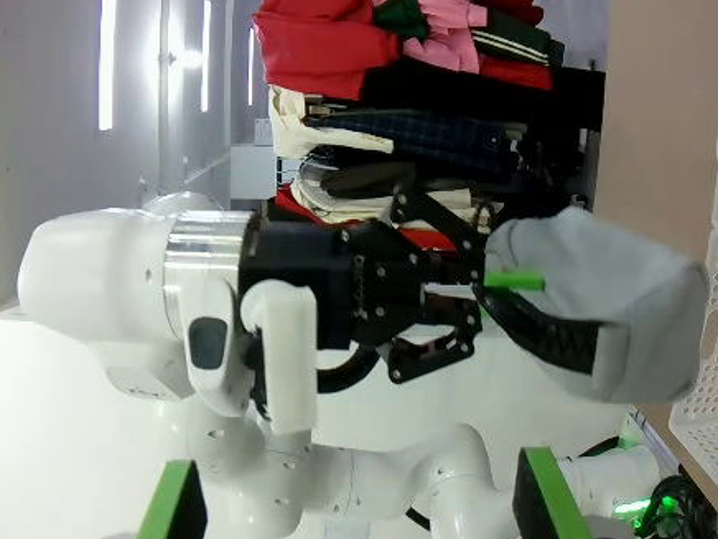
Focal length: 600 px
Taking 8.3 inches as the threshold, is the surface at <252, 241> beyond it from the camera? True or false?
True.
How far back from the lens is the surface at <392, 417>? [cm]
I'd say 197.1 centimeters.
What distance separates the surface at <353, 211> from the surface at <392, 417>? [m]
Looks like 0.700 meters.
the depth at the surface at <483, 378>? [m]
1.934 meters, roughly.
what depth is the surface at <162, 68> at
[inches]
Maybe 147.6 inches.
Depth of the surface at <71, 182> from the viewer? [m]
The depth is 2.615 meters.
